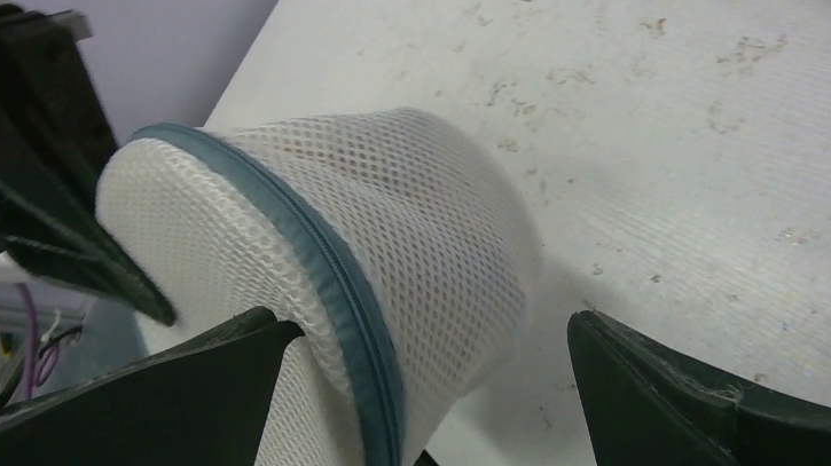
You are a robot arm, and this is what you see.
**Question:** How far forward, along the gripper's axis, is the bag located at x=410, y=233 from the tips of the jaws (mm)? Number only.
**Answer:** 27

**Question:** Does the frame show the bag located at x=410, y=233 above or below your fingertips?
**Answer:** above

